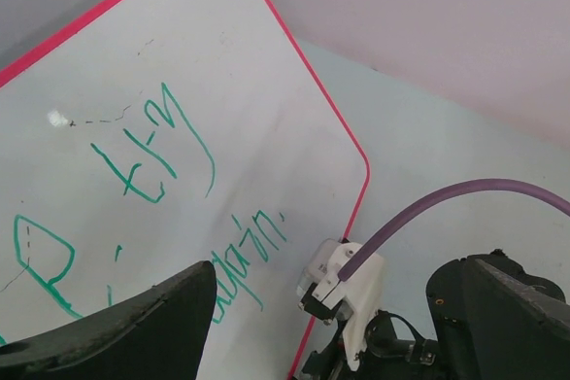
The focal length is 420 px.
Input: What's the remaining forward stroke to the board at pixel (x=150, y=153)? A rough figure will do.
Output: About 14 cm.
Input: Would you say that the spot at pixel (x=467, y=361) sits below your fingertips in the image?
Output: Yes.
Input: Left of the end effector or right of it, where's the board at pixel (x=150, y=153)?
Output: Left.
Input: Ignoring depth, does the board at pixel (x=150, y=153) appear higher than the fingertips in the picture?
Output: Yes.
